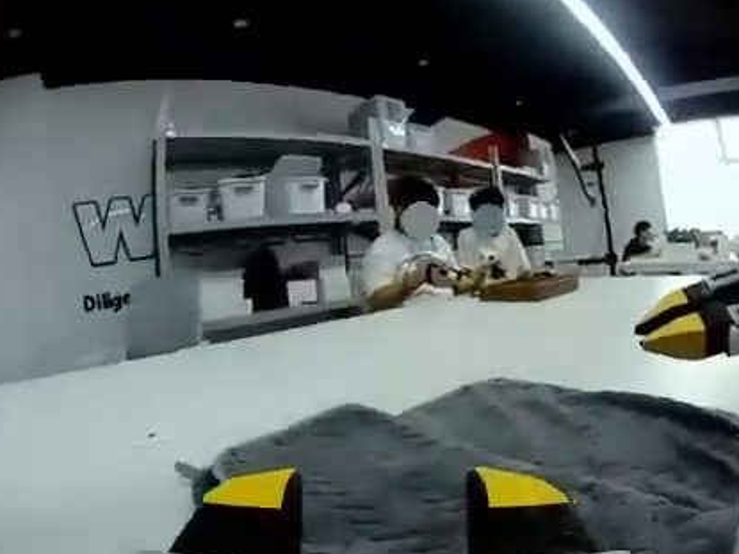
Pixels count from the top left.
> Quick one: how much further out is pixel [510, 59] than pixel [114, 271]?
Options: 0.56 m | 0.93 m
0.93 m
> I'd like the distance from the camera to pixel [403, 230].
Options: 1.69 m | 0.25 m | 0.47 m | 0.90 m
1.69 m
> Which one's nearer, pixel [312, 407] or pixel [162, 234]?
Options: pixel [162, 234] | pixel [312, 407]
pixel [312, 407]
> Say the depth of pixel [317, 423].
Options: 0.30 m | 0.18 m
0.30 m
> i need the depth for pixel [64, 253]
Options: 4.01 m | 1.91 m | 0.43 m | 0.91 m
1.91 m
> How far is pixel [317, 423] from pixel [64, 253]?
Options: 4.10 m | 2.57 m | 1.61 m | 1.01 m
2.57 m
